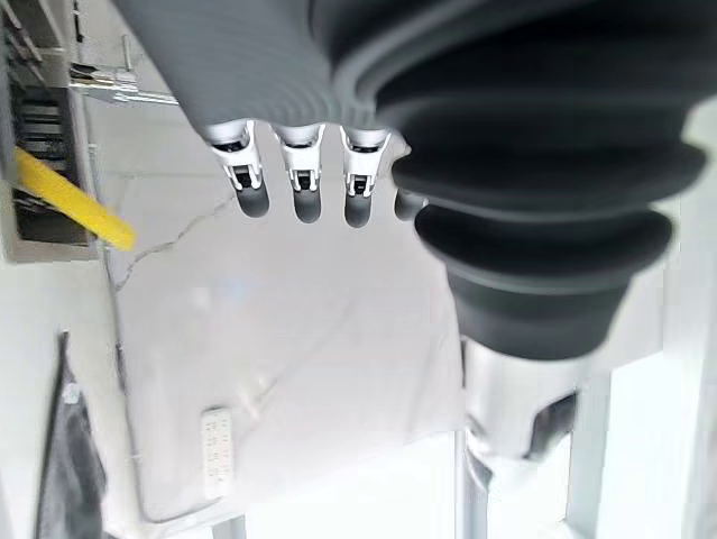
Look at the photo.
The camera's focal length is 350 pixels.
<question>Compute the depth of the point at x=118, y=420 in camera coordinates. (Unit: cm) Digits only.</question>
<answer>65.3</answer>
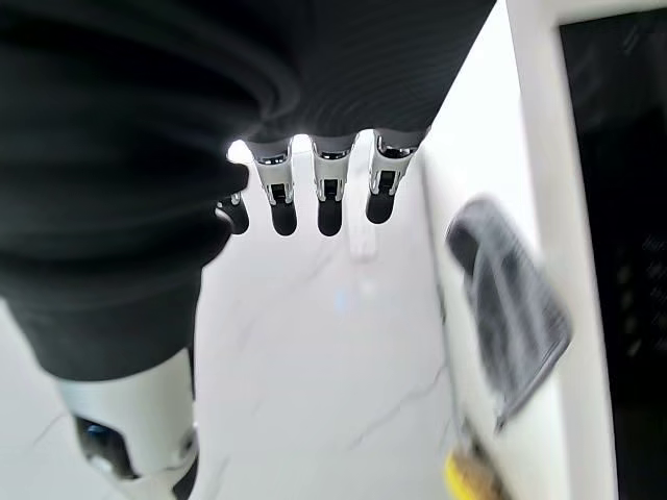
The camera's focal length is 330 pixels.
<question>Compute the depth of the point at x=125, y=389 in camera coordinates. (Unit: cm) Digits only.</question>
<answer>6.0</answer>
